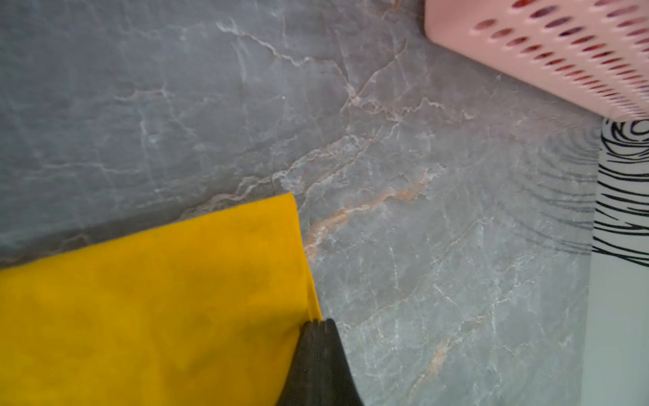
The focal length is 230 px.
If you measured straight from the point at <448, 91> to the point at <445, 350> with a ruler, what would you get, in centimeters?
Around 14.7 cm
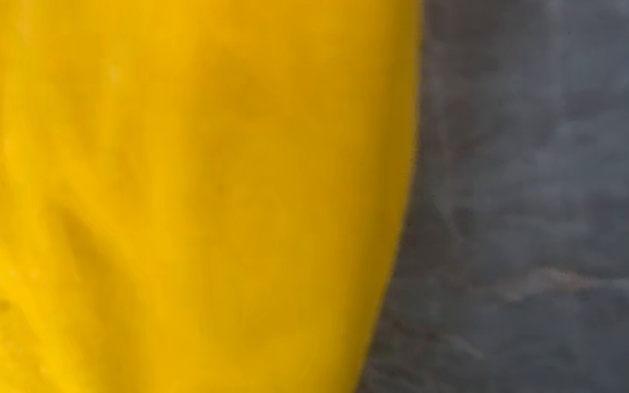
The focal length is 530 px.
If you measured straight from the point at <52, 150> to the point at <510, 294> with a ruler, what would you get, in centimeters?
Around 6.2 cm
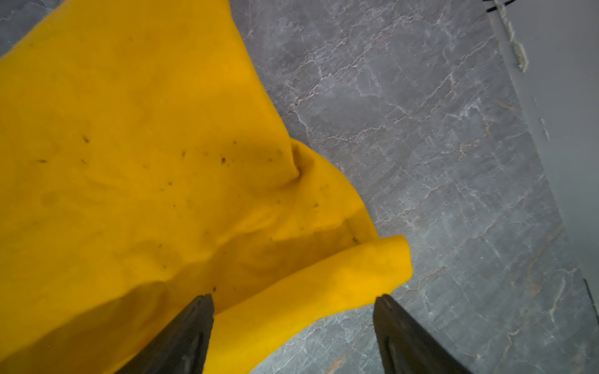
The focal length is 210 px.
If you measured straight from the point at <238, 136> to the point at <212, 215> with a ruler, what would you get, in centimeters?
Around 5.5 cm
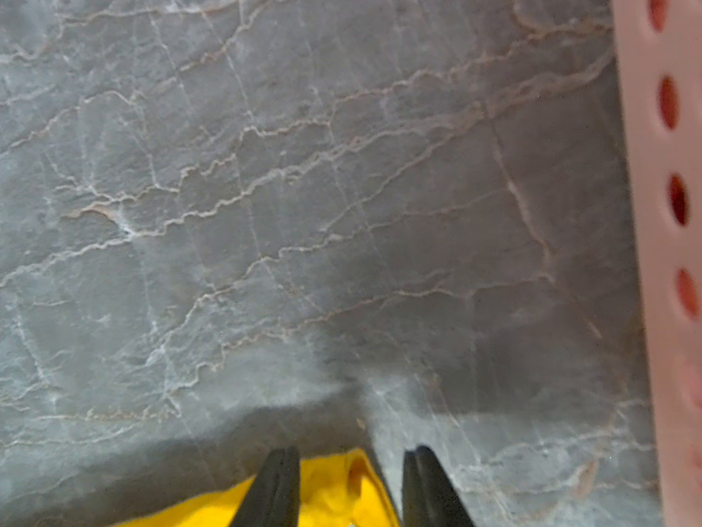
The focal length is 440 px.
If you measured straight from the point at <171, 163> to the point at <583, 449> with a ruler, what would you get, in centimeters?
Around 11.8 cm
